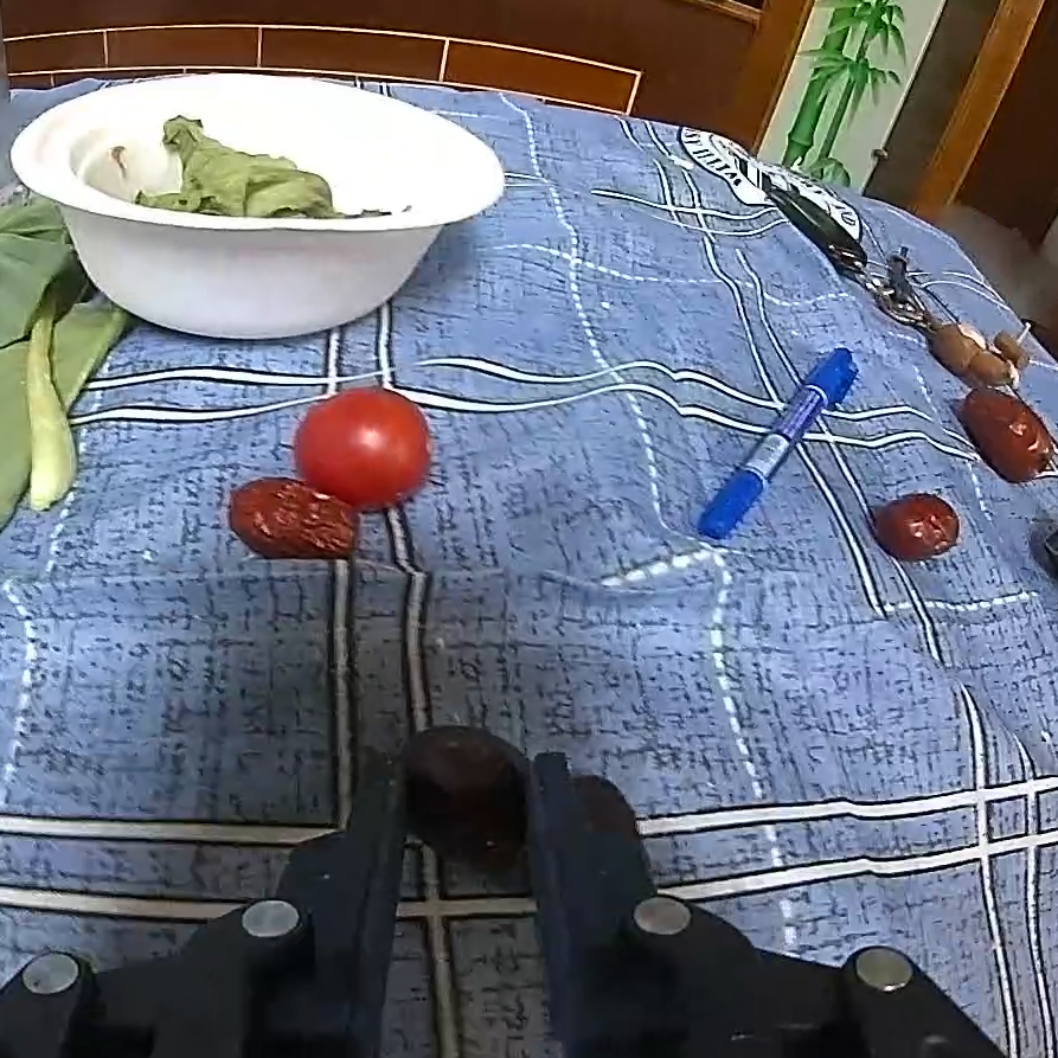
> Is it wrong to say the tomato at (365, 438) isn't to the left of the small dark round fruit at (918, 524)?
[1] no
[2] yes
2
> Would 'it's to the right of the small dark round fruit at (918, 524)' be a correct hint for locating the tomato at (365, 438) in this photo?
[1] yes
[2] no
2
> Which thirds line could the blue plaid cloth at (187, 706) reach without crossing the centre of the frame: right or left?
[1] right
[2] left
2
